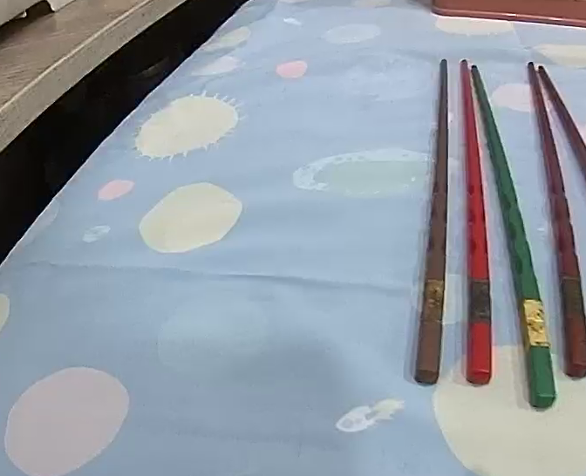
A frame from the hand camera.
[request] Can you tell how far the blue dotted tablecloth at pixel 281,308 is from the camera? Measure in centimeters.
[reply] 19.2 cm
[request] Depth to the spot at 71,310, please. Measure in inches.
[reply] 8.2 in
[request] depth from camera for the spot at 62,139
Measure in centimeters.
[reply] 63.9 cm
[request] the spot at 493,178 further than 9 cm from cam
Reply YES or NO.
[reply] YES
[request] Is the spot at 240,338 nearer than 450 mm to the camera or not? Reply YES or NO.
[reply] YES
